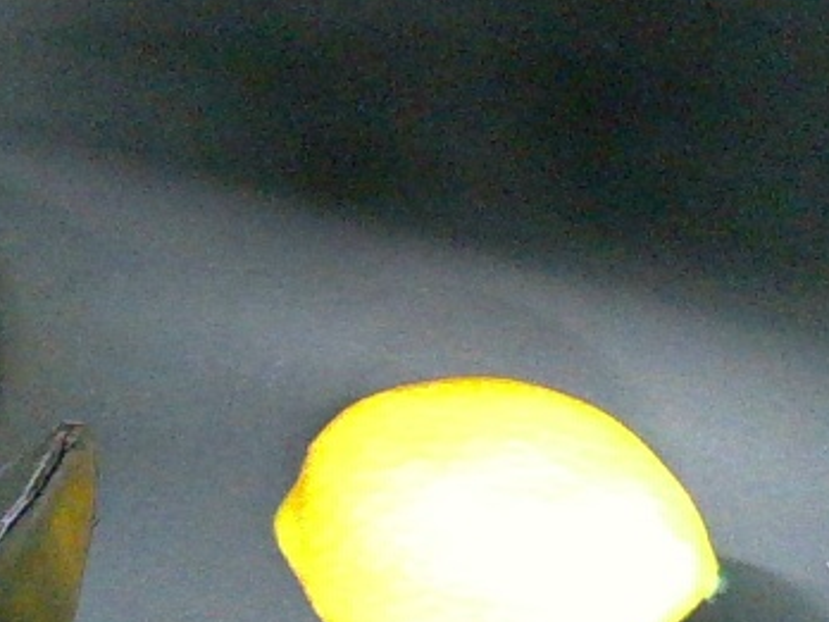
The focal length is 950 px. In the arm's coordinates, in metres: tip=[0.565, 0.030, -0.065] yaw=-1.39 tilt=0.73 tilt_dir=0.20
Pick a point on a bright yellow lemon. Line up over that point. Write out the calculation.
Bright yellow lemon: pixel (491, 535)
Spot straight below the gripper: (439, 453)
Gap right in the picture ≈ 0.010 m
Gap up in the picture ≈ -0.016 m
Picture right, in the arm's axes = (cos(yaw), sin(yaw)) = (cos(-1.39), sin(-1.39)) = (0.180, -0.984)
Picture up, in the arm's axes = (-sin(yaw), cos(yaw)) = (0.984, 0.180)
Move = gap right · picture right + gap up · picture up = 0.010 · (0.180, -0.984) + (-0.016) · (0.984, 0.180) = (-0.014, -0.013) m
Target = tip + move = (0.565, 0.030) + (-0.014, -0.013) = (0.551, 0.017) m
Length of the move = √((-0.014)² + (-0.013)²) = 0.019 m
Already lined up (within 0.02 m)? 0.019 < 0.02, so yes
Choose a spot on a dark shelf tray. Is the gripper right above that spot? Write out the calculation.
Dark shelf tray: pixel (420, 120)
Spot straight below the gripper: (439, 453)
Gap right in the picture ≈ -0.004 m
Gap up in the picture ≈ 0.084 m
Picture right, in the arm's axes = (cos(yaw), sin(yaw)) = (cos(-1.39), sin(-1.39)) = (0.180, -0.984)
Picture up, in the arm's axes = (-sin(yaw), cos(yaw)) = (0.984, 0.180)
Move = gap right · picture right + gap up · picture up = -0.004 · (0.180, -0.984) + 0.084 · (0.984, 0.180) = (0.082, 0.019) m
Target = tip + move = (0.565, 0.030) + (0.082, 0.019) = (0.647, 0.049) m
Length of the move = √(0.082² + 0.019²) = 0.084 m
Lined up (within 0.02 m)? 0.084 ≥ 0.02, so no
